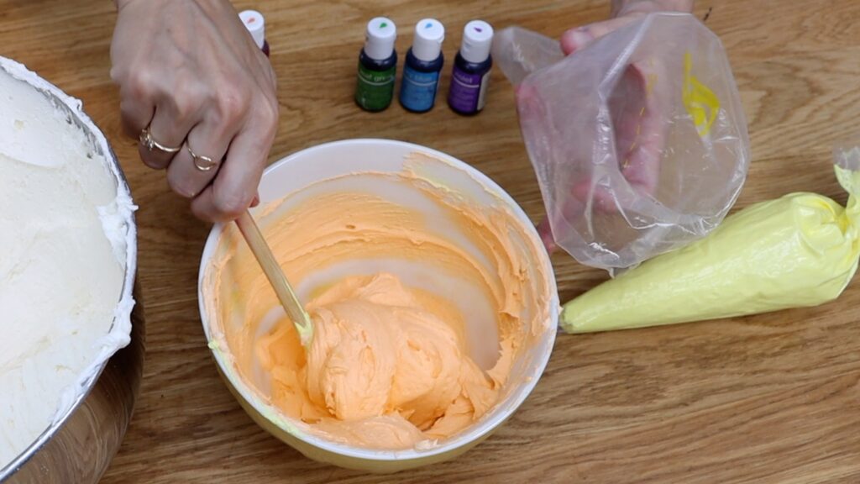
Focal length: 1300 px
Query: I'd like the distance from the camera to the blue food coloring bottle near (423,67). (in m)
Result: About 0.859 metres
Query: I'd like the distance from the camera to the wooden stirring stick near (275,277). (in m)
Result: About 0.727 metres
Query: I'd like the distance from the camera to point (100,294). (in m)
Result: About 0.653 metres
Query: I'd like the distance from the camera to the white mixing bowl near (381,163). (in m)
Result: About 0.785 metres
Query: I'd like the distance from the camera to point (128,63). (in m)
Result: About 0.663 metres
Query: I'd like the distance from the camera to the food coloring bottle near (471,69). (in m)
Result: About 0.862 metres
